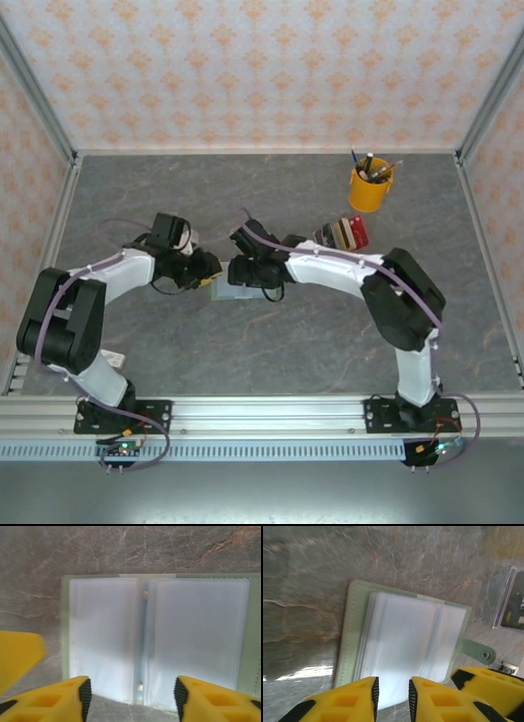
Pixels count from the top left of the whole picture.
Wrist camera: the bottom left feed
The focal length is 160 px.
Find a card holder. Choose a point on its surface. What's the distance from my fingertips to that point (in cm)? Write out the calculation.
Where the fingertips would meet: pixel (132, 682), depth ≈ 9.3 cm
Card holder: pixel (155, 636), depth ≈ 11.6 cm
Ahead = object depth - fingertip depth = 11.6 - 9.3 = 2.3 cm
Right of the fingertips ≈ 1.6 cm
Down from the fingertips ≈ -2.5 cm
Straight-line distance = √(ahead² + right² + down²) = √(2.3² + 1.6² + (-2.5)²) = 3.8 cm
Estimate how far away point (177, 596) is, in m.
0.112
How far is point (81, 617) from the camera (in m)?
0.144
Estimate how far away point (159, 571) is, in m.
0.117
